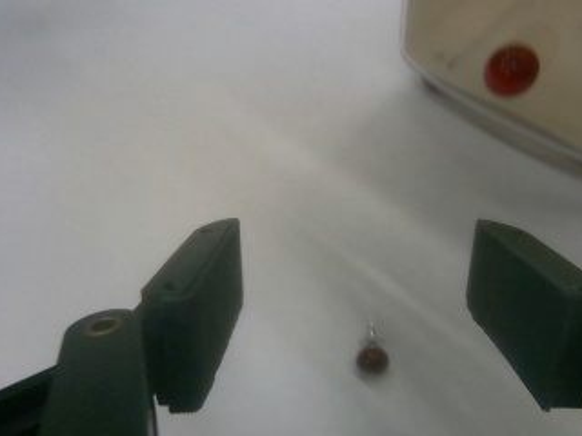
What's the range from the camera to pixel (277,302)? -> Close to 161 mm.
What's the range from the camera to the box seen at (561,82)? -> Close to 165 mm.
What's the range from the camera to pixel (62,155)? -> Close to 224 mm.
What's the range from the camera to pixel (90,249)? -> Close to 189 mm.
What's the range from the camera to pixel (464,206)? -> Close to 170 mm.
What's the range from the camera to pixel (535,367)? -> Close to 73 mm.
